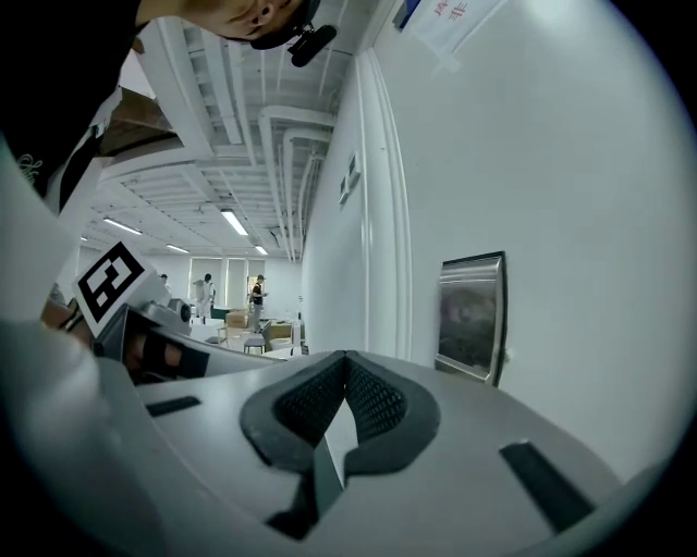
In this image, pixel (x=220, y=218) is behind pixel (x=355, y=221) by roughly 73 inches.
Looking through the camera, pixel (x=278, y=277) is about 138 inches away.
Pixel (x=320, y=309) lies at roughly 42 inches from the camera.
